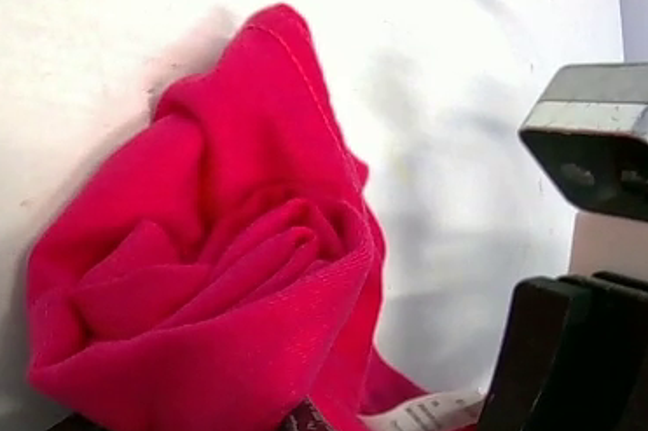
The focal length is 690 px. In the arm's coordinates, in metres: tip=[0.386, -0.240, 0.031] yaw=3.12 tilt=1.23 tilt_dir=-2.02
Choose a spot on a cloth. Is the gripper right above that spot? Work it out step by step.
Cloth: at (206, 287)
Spot straight below the gripper: (146, 383)
Offset right in the image ~ -0.015 m (as if seen from straight overhead; perspective puts the point's pixel right of the landing spot)
Offset up in the image ~ 0.018 m
Image right, in the arm's axes = (cos(yaw), sin(yaw)) = (cos(3.12), sin(3.12)) = (-1.000, 0.022)
Image up, in the arm's axes = (-sin(yaw), cos(yaw)) = (-0.022, -1.000)
Move = offset right * image right + offset up * image up = -0.015 * (-1.000, 0.022) + 0.018 * (-0.022, -1.000) = (0.015, -0.018) m
Target = tip + move = (0.386, -0.240) + (0.015, -0.018) = (0.401, -0.258) m
Distance to move = sqrt(0.015**2 + (-0.018)**2) = 0.023 m
Lined up (within 0.02 m)? 0.023 >= 0.02, so no
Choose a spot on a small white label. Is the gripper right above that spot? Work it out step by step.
Small white label: at (407, 426)
Spot straight below the gripper: (146, 383)
Offset right in the image ~ 0.079 m
Offset up in the image ~ -0.010 m
Image right, in the arm's axes = (cos(yaw), sin(yaw)) = (cos(3.12), sin(3.12)) = (-1.000, 0.022)
Image up, in the arm's axes = (-sin(yaw), cos(yaw)) = (-0.022, -1.000)
Move = offset right * image right + offset up * image up = 0.079 * (-1.000, 0.022) + (-0.010) * (-0.022, -1.000) = (-0.079, 0.012) m
Target = tip + move = (0.386, -0.240) + (-0.079, 0.012) = (0.307, -0.228) m
Distance to move = sqrt((-0.079)**2 + 0.012**2) = 0.080 m
Lined up (within 0.02 m)? 0.080 >= 0.02, so no
